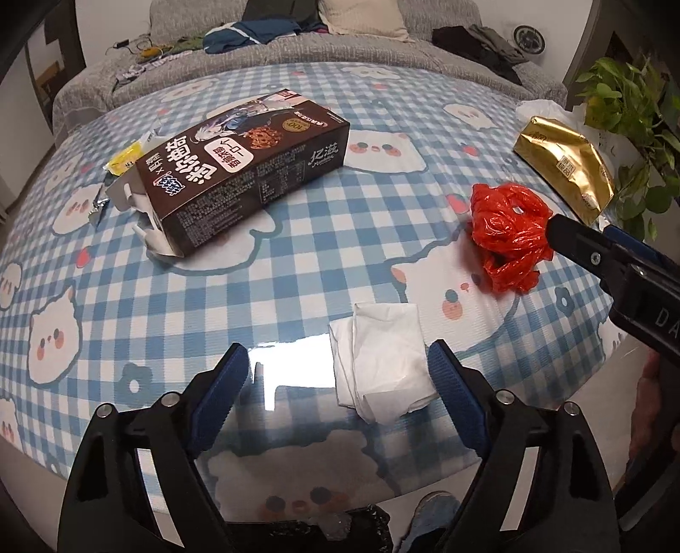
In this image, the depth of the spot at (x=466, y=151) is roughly 25 centimetres.
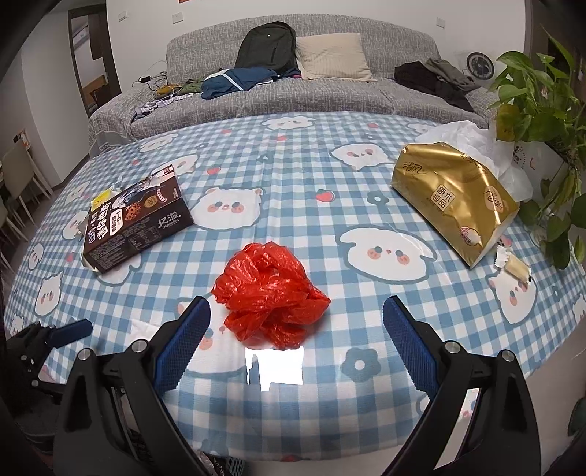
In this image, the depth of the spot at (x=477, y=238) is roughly 18 centimetres.
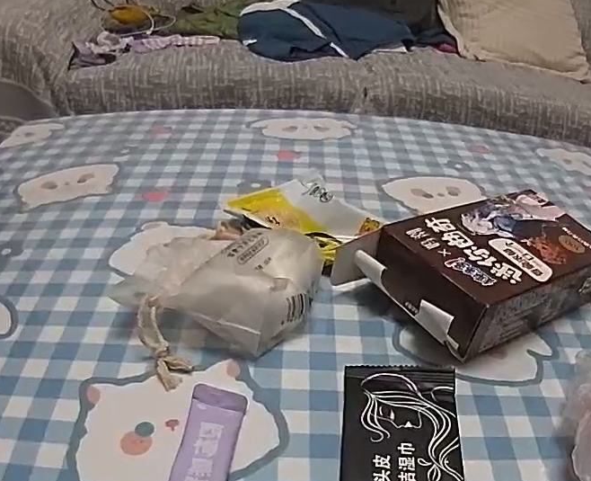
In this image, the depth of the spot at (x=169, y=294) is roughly 29 centimetres.
